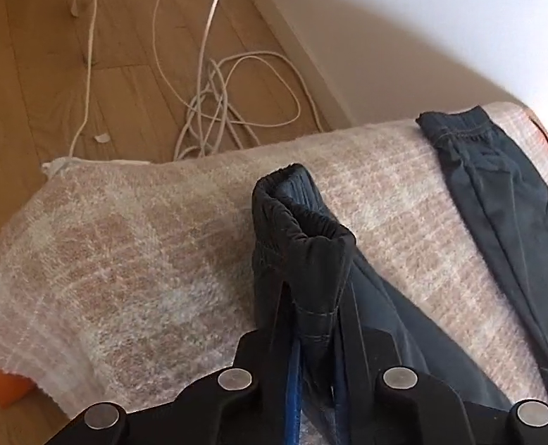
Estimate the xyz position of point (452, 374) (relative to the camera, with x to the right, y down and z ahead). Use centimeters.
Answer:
(8.7, 7.8, 19.5)

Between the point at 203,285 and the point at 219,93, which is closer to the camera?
the point at 203,285

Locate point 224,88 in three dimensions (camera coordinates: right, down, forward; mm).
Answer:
(-89, -231, 727)

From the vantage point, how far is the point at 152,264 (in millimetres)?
158

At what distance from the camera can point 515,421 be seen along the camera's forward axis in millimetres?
66

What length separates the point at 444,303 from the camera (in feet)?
0.744

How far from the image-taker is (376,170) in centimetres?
25.1

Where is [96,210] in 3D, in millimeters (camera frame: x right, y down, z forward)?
(-69, -4, 160)

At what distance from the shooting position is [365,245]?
21.8 cm

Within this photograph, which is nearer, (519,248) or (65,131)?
(519,248)

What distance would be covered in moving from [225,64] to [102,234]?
668mm

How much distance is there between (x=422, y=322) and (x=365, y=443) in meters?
0.142

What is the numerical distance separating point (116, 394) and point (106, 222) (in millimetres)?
64

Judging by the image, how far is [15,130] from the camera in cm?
49.4

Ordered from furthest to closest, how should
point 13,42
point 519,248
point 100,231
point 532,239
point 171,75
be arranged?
point 171,75 > point 13,42 > point 532,239 > point 519,248 > point 100,231

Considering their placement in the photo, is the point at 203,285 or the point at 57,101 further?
the point at 57,101

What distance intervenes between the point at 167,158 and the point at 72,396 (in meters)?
0.463

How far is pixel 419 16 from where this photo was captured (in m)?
0.646

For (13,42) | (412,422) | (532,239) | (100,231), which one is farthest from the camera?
(13,42)

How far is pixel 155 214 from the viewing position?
17.0cm

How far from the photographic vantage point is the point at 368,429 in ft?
0.239

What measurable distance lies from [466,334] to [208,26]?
73.5cm
